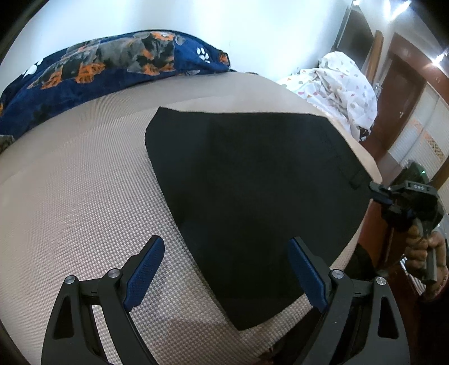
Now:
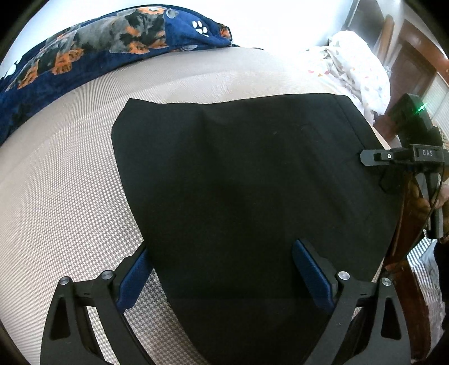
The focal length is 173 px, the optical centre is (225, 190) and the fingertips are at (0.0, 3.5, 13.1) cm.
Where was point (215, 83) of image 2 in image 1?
[221, 103]
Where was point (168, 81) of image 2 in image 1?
[180, 100]
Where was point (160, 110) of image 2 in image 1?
[183, 117]
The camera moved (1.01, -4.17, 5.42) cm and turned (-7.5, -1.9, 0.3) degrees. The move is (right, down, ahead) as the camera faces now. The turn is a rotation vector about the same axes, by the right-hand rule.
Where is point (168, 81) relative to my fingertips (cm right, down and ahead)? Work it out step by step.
In image 1: (180, 100)
Lens distortion: too large to triangulate
Depth ≈ 23.1 cm
Right of the camera ≈ -9.3 cm
Down from the camera ≈ -17.8 cm
From the fingertips = (right, down, depth) - fingertips = (-9.3, -17.8, 23.1) - (0.0, 3.5, 13.1) = (-9.3, -21.3, 10.0) cm
Between the fingers? no
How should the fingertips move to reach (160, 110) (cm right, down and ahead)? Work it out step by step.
In image 1: (183, 117)
Lens distortion: too large to triangulate
Depth ≈ 15.9 cm
Right of the camera ≈ -6.8 cm
Down from the camera ≈ -8.4 cm
From the fingertips = (right, down, depth) - fingertips = (-6.8, -8.4, 15.9) - (0.0, 3.5, 13.1) = (-6.8, -11.9, 2.8) cm
Between the fingers? no
